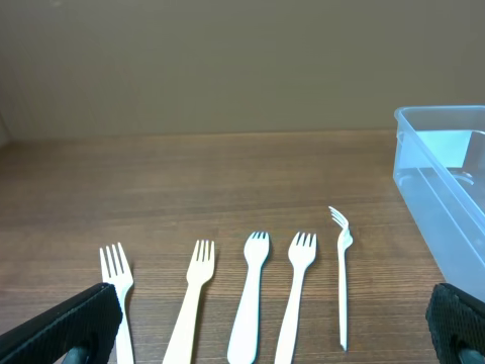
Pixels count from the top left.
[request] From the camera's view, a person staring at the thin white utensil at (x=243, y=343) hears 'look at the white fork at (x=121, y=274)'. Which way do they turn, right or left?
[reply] left
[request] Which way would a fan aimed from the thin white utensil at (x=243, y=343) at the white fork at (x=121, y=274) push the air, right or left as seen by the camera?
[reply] left
